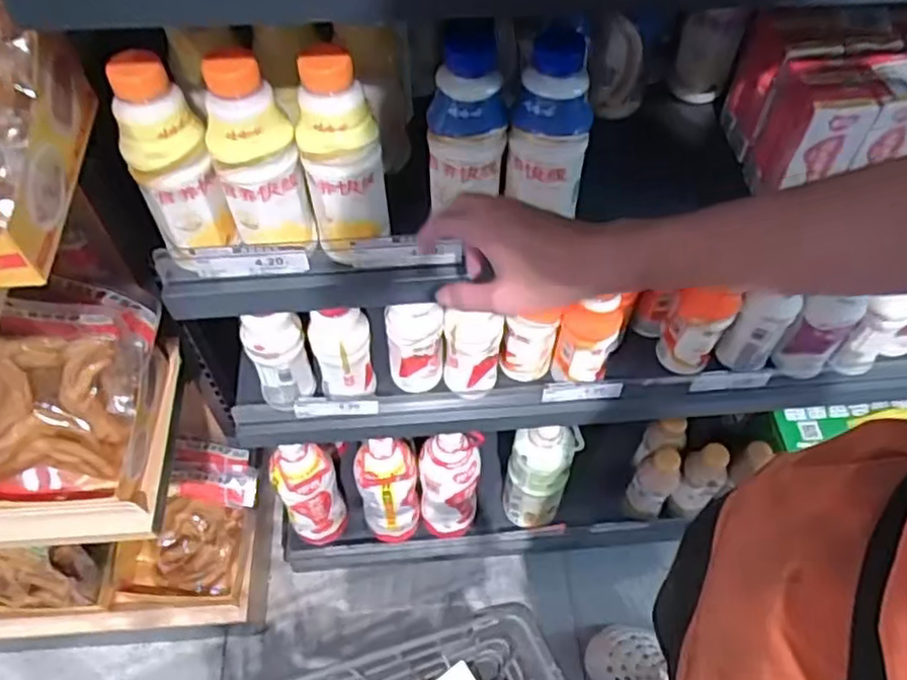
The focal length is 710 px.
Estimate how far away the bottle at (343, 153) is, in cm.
58.5
